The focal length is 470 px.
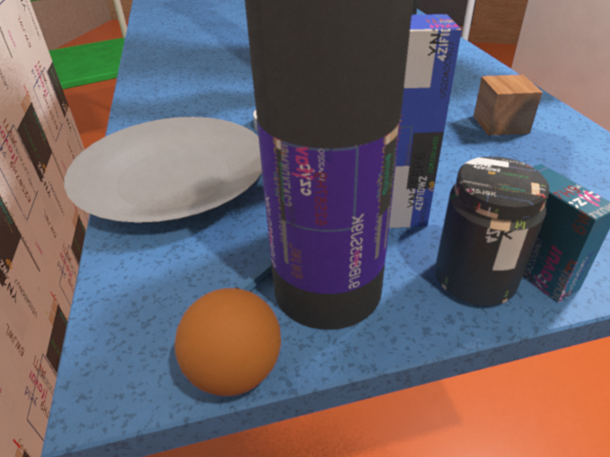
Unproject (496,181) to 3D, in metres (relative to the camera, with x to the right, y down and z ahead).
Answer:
(0.132, -0.032, 0.315)

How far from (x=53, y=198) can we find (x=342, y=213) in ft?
3.040

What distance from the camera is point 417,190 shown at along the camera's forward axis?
16.15 inches

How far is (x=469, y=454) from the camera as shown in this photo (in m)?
1.134

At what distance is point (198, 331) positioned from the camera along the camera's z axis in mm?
277

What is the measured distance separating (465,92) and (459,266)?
0.412 metres

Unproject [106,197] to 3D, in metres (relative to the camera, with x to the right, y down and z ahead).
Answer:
(-0.197, -0.032, 0.474)

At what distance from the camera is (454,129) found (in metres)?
0.582

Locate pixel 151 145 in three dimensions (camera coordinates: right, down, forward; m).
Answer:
(-0.179, -0.097, 0.551)

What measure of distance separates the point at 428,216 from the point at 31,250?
2.463 ft

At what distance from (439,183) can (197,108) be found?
35.1 centimetres

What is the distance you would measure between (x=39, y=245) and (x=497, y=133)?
827 mm

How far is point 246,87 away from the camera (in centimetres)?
69.7

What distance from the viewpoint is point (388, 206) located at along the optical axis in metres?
0.304

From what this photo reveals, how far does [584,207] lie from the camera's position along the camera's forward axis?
0.317m

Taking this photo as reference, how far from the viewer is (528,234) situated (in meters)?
0.312

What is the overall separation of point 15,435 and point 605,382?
137.1cm

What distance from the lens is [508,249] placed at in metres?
0.317
